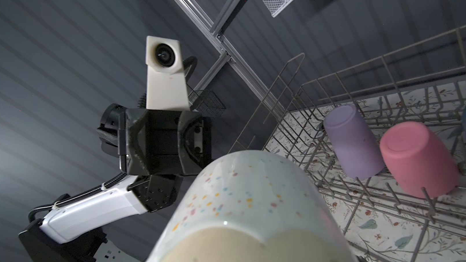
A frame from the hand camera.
**Which one's longer overall, the lilac cup at pixel 356,148 or the pink cup at pixel 421,165?**
The lilac cup.

**The pink cup at pixel 421,165 from the lilac cup at pixel 356,148, distance?**
105 mm.

**Say which is more distant from the camera: the pink cup at pixel 421,165 or the lilac cup at pixel 356,148.**
The lilac cup.

